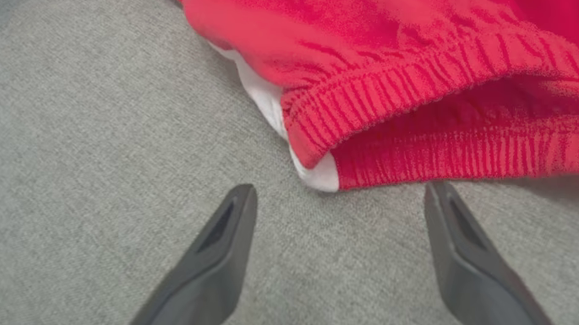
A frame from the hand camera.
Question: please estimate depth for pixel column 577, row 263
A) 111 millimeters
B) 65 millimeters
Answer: A)

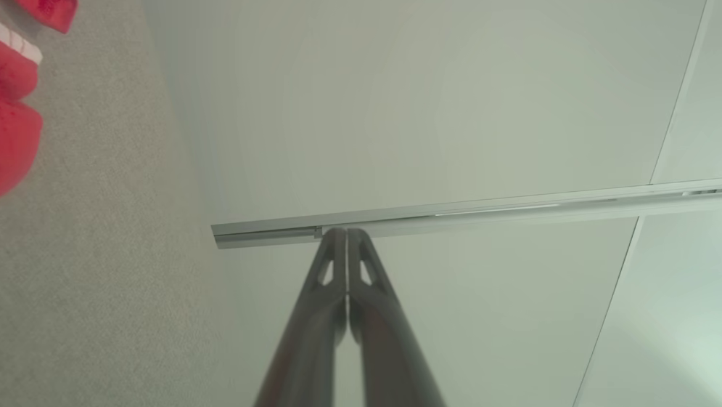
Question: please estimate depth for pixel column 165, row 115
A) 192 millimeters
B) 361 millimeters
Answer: B)

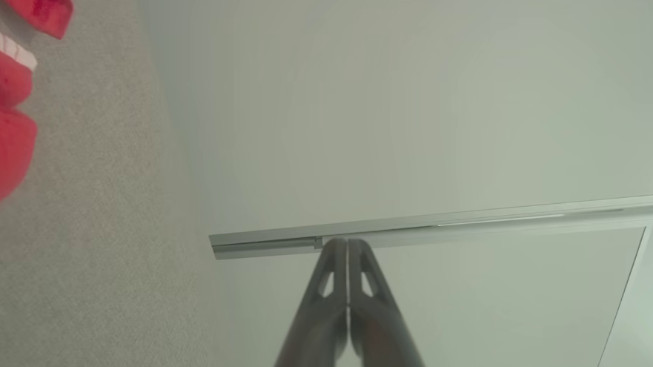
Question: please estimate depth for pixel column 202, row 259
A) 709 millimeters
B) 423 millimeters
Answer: B)

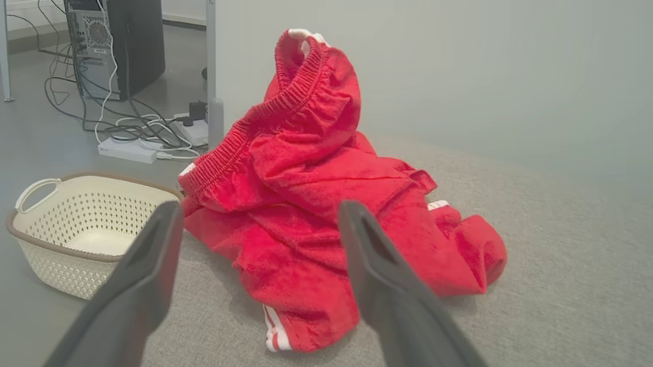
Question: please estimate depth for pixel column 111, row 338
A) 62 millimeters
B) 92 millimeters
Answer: A)

